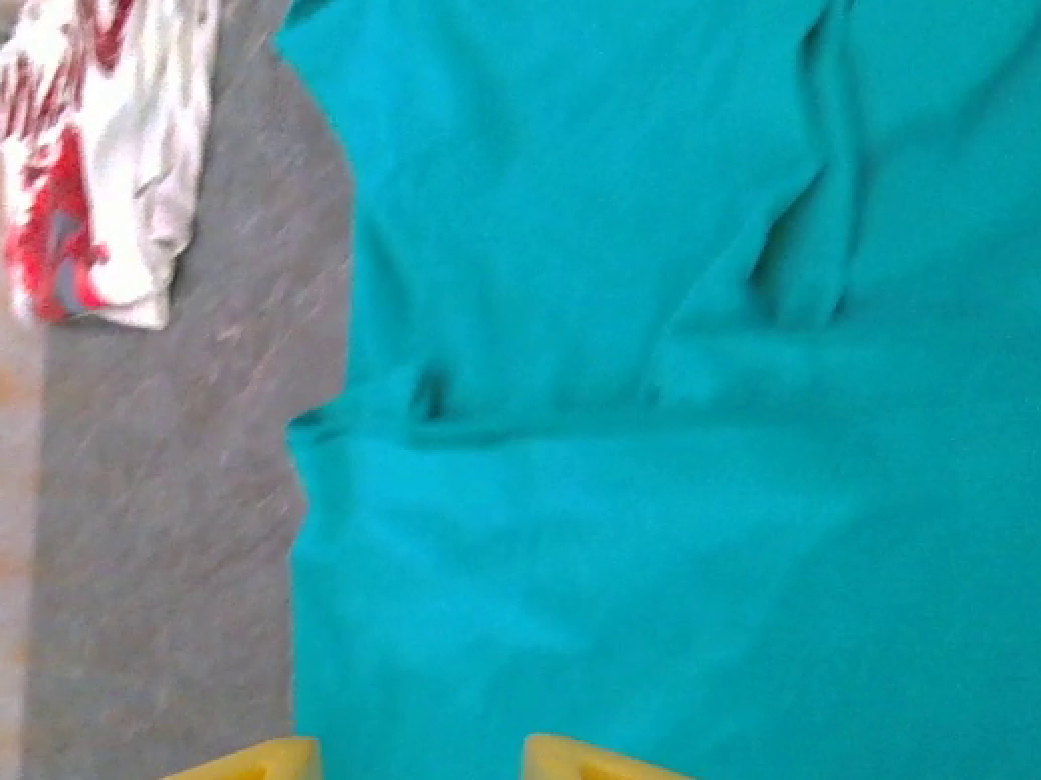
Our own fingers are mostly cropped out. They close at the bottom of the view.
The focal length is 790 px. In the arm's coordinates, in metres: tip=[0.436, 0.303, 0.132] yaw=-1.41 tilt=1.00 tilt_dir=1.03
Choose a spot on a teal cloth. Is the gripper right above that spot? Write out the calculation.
Teal cloth: at (676, 471)
Where the gripper would land: (814, 684)
Offset right in the picture ≈ -0.028 m
Offset up in the picture ≈ 0.047 m
Picture right, in the arm's axes = (cos(yaw), sin(yaw)) = (cos(-1.41), sin(-1.41)) = (0.160, -0.987)
Picture up, in the arm's axes = (-sin(yaw), cos(yaw)) = (0.987, 0.160)
Move = offset right × picture right + offset up × picture up = -0.028 × (0.160, -0.987) + 0.047 × (0.987, 0.160) = (0.042, 0.035) m
New position = tip + move = (0.436, 0.303) + (0.042, 0.035) = (0.478, 0.338) m
Distance to move = √(0.042² + 0.035²) = 0.055 m
Lined up (within 0.02 m)? 0.055 ≥ 0.02, so no
